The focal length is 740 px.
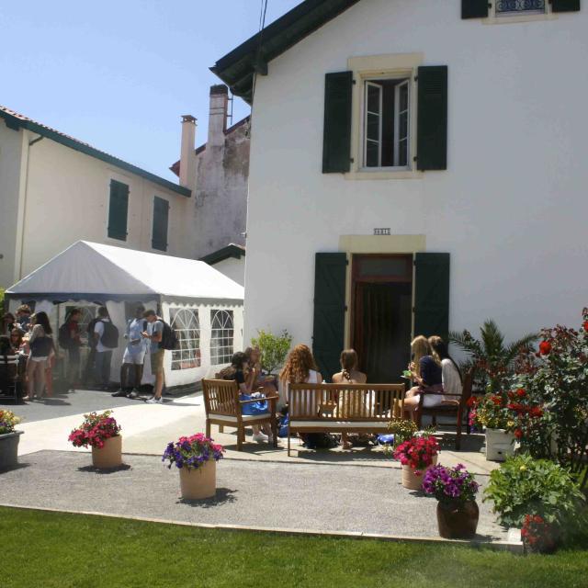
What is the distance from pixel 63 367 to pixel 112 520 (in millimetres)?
10536

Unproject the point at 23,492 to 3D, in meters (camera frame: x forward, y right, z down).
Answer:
(6.36, -2.32, 1.70)

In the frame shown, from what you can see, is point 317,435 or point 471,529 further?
point 317,435

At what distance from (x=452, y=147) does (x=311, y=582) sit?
25.4 feet

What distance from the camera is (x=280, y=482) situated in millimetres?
6738

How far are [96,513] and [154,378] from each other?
28.2ft

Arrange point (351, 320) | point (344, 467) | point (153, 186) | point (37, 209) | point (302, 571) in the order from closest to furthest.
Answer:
point (302, 571) → point (344, 467) → point (351, 320) → point (37, 209) → point (153, 186)

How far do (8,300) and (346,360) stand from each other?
8.78 meters

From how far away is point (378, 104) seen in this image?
37.2 feet

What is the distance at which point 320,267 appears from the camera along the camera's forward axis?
10820mm

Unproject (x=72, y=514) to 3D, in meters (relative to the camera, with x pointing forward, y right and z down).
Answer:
(5.61, -1.68, 1.66)

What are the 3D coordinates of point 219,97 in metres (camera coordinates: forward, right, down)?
(24.89, -2.51, -6.57)

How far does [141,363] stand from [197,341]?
1.99 metres

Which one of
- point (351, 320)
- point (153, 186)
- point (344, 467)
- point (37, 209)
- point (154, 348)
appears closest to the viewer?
point (344, 467)

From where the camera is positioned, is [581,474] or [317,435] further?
[317,435]

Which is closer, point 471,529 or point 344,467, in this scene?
point 471,529

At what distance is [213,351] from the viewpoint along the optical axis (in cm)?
1652

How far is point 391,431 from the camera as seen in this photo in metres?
7.34

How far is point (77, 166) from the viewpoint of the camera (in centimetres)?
1980

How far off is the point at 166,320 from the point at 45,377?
2.43 m

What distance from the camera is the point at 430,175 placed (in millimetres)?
10633

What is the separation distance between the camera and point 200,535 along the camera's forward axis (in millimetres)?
5086

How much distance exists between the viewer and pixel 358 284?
11008mm
